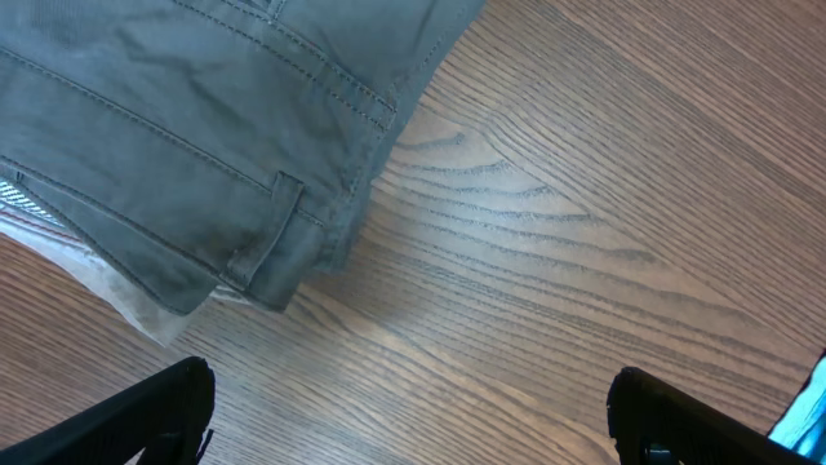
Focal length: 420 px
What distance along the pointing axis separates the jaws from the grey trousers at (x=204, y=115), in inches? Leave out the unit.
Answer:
3.4
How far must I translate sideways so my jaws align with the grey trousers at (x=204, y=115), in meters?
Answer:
0.077 to the left
